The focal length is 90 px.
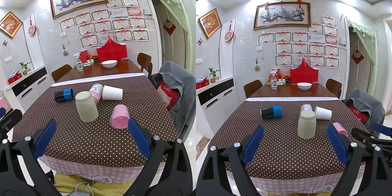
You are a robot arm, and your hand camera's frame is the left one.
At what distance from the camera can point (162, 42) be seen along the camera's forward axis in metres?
1.69

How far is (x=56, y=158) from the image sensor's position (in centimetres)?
27.2

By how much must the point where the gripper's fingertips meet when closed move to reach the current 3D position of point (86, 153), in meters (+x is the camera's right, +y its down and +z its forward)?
(-0.027, 0.142, 0.117)

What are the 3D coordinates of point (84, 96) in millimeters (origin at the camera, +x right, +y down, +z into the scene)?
(-49, -6, 327)

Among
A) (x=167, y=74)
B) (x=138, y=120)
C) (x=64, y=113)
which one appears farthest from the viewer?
(x=167, y=74)

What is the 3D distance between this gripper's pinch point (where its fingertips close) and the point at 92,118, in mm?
233

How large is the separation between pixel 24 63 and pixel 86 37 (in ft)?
4.34

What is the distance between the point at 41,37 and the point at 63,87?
143.1cm

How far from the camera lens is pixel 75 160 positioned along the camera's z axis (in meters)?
0.25

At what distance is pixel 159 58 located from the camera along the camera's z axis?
1233mm

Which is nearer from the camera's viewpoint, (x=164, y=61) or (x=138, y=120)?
(x=138, y=120)

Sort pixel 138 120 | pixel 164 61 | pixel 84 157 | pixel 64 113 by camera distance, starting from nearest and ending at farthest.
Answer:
pixel 84 157 < pixel 138 120 < pixel 64 113 < pixel 164 61

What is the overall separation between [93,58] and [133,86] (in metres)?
0.98

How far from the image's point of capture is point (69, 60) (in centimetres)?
148.7

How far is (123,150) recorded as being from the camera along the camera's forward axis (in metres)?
0.23

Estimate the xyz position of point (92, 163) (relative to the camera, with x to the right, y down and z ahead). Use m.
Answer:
(-0.013, 0.207, 0.240)

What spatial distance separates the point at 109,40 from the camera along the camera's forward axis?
3.439ft

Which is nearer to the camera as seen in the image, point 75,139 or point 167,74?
point 75,139

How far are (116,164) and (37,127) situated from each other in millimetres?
377

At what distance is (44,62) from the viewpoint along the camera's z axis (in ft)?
5.08

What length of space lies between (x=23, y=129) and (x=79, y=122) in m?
0.33

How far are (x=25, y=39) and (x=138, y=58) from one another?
7.296 ft

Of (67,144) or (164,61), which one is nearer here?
(67,144)

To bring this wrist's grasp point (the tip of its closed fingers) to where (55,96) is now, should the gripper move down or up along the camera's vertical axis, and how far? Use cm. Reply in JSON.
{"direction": "up", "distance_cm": 3.9}

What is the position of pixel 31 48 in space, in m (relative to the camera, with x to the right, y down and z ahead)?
(-1.361, -1.004, 1.359)

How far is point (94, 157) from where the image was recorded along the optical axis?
23.6cm

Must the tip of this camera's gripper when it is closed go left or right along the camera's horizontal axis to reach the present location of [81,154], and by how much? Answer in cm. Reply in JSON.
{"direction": "left", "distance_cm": 4.1}
